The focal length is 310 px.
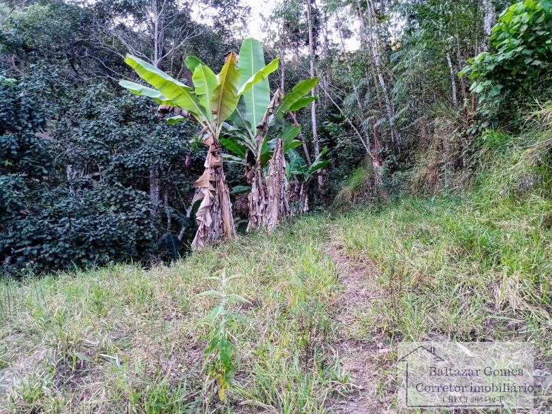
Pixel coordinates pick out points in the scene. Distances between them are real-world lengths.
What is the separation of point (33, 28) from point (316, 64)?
7.93 metres

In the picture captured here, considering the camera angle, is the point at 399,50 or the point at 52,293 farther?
the point at 399,50

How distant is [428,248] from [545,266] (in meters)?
0.81

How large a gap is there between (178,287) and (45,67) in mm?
6862

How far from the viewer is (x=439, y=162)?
17.1 ft

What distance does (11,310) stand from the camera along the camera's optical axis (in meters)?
2.57

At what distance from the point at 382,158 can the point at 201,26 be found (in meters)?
7.63

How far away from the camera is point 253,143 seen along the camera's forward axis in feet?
18.6

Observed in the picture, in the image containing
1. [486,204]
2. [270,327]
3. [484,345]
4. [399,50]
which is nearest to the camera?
[484,345]

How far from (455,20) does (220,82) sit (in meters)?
3.63

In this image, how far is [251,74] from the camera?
5.37 meters

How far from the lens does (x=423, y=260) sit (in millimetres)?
2471

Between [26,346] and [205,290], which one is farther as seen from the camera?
[205,290]

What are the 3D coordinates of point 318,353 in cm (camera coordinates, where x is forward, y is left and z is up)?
(177, -24, -83)

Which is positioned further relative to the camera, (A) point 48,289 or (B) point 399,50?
(B) point 399,50

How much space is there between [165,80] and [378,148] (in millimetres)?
5055

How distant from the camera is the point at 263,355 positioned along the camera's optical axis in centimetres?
175

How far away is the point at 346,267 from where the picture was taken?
2.99 m

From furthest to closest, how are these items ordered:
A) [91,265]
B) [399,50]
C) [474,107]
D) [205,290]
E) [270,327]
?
[399,50] → [91,265] → [474,107] → [205,290] → [270,327]

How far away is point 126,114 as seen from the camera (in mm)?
7449

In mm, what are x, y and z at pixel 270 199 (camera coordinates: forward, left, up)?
(5754, 101, 144)

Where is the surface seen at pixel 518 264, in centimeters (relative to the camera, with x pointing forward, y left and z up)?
(209, -163, -38)

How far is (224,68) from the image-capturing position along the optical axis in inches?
170
